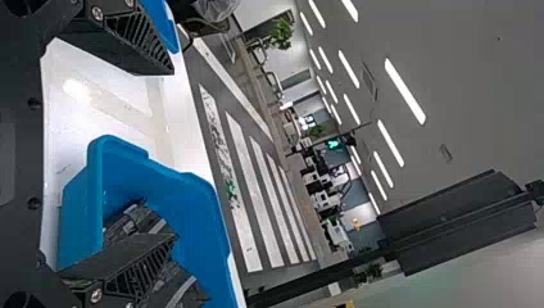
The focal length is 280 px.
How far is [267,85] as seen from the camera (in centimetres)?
788.5

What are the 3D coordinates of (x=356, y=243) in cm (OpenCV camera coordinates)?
(311.3, 354.0, 1086.0)

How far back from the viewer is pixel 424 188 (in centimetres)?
563.3

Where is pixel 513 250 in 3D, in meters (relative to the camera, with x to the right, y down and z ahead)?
(1.626, 0.673, 1.893)

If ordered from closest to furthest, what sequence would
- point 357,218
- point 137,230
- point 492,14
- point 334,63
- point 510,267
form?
point 137,230
point 510,267
point 492,14
point 334,63
point 357,218

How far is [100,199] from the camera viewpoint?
244 millimetres

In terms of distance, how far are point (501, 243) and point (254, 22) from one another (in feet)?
24.573

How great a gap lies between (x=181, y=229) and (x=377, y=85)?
5.898 m

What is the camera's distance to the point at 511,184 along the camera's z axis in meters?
1.443

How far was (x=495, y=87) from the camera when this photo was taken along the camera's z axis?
2.522 meters

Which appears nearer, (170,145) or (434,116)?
(170,145)

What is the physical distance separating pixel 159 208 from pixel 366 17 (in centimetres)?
522.4

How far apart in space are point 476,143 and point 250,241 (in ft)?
9.162

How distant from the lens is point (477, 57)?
2.577 metres

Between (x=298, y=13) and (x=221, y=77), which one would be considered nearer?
(x=221, y=77)

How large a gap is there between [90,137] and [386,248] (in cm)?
145.2

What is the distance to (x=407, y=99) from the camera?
4526mm

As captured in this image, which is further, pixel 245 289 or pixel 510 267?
pixel 245 289

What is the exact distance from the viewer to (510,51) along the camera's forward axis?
7.249ft

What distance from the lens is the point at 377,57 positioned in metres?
5.019

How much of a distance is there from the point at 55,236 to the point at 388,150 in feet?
23.741

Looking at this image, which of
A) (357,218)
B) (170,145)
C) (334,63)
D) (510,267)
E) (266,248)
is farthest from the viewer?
(357,218)

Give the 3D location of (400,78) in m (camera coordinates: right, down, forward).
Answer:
(2.008, -1.190, 4.472)
